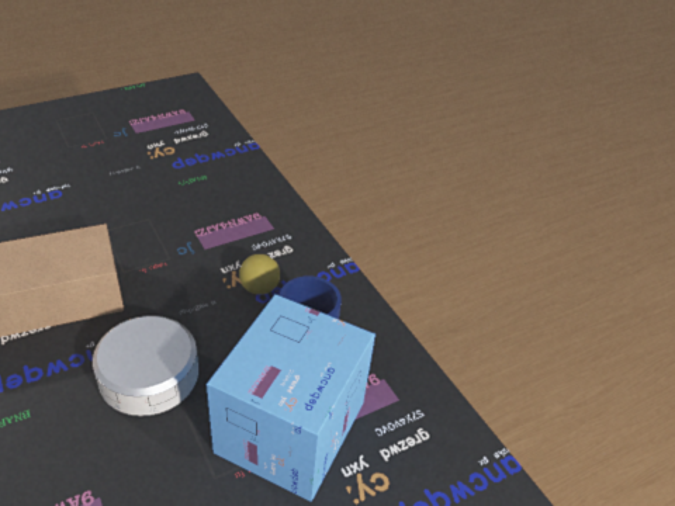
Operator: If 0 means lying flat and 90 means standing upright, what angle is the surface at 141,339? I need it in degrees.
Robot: 0
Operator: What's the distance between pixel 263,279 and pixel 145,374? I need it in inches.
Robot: 5.9
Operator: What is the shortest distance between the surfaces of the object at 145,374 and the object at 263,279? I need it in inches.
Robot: 3.2
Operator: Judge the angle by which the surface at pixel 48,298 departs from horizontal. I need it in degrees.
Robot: 90
